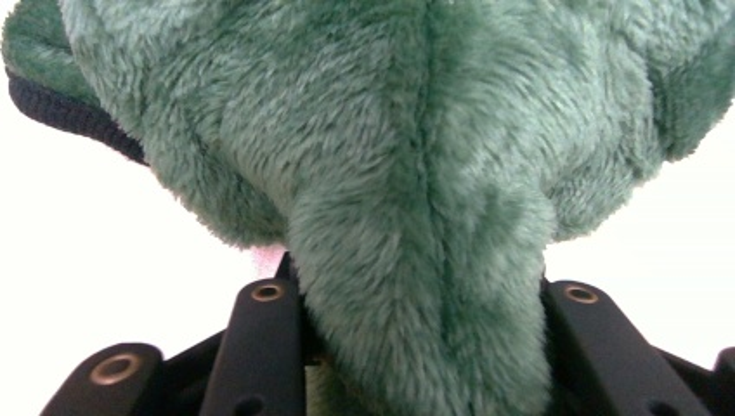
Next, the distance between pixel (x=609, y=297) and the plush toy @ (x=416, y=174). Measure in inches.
Approximately 1.8 in.

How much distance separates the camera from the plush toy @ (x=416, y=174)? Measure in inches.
Its depth is about 2.6 in.

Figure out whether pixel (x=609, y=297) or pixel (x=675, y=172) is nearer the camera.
Looks like pixel (x=609, y=297).

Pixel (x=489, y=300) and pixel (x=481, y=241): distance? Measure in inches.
I get 0.4 in.

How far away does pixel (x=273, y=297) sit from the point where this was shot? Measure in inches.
Close to 2.9 in.

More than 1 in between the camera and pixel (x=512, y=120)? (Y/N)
Y

